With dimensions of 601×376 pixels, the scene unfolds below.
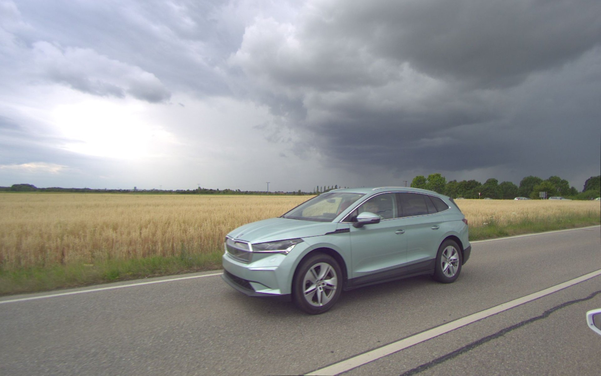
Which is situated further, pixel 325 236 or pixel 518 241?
pixel 518 241

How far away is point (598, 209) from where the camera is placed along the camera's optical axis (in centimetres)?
2256

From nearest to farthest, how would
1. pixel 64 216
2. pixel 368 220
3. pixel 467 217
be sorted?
pixel 368 220 → pixel 467 217 → pixel 64 216

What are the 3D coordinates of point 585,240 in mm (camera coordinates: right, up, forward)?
(9527, -1617, 10388)

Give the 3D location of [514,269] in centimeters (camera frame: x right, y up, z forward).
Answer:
(428, -153, 623)

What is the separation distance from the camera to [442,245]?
17.2 feet

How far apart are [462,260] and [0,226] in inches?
377

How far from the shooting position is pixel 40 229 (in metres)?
6.81

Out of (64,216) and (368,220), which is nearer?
(368,220)

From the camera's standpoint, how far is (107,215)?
881cm

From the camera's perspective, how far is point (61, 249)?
6523mm

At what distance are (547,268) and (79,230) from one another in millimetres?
10258

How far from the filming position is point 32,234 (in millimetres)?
6666

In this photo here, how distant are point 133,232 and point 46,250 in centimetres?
164

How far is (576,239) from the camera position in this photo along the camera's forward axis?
34.1ft

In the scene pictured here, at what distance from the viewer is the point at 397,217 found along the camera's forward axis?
4.79m

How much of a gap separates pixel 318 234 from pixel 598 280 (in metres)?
5.13

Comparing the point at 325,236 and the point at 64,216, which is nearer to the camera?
the point at 325,236

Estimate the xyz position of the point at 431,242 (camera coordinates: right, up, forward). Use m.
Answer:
(2.13, -0.83, 5.08)

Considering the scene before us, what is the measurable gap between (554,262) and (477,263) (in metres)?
2.56

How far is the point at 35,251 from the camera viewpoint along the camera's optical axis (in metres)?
6.34

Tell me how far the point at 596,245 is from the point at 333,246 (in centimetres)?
1007

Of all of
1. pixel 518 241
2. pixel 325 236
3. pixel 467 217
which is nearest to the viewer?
pixel 325 236
